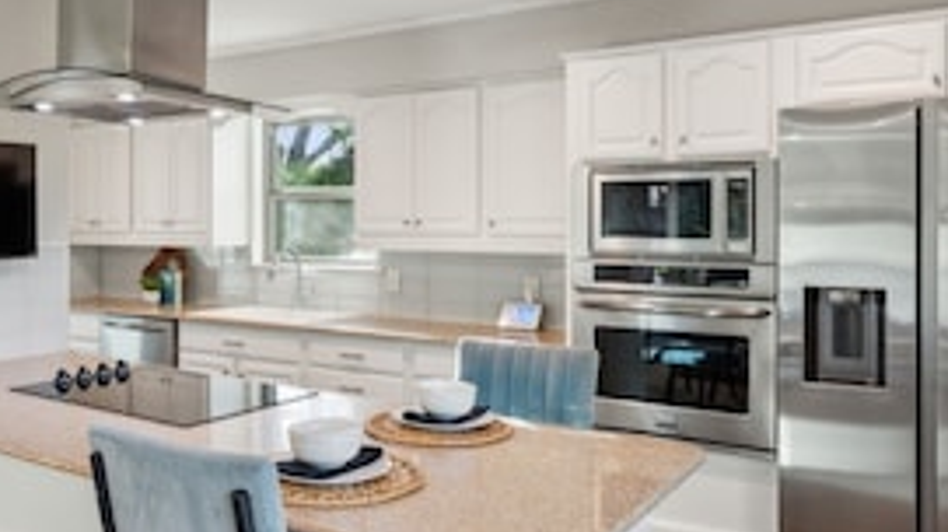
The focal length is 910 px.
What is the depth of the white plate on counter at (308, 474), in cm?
179.2
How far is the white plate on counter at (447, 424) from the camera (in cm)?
220.9
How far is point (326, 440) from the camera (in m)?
1.778
